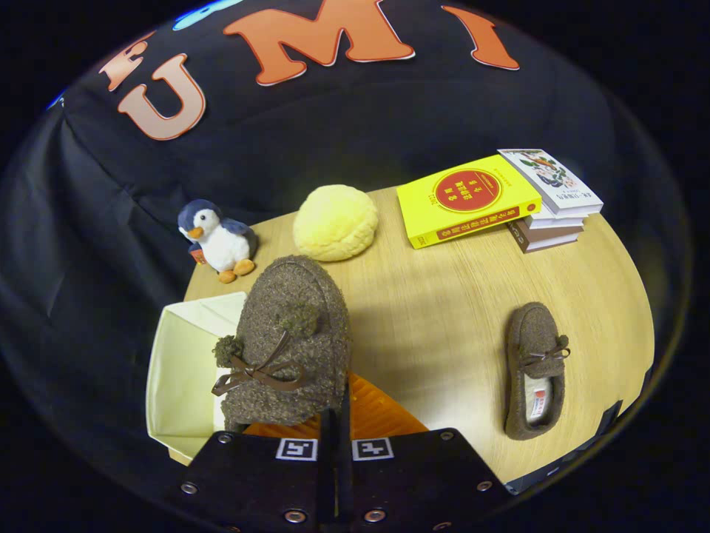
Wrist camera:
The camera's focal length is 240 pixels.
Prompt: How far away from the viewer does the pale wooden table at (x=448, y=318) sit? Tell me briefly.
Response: The range from the camera to the pale wooden table at (x=448, y=318) is 0.362 metres.

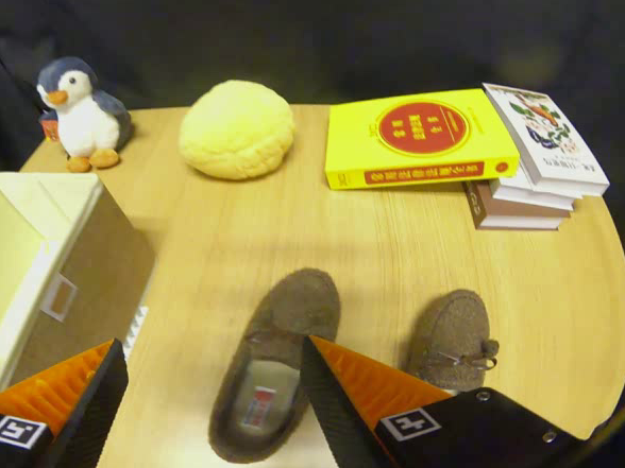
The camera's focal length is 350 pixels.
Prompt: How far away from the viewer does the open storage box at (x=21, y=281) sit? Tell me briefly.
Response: The range from the camera to the open storage box at (x=21, y=281) is 0.356 metres.

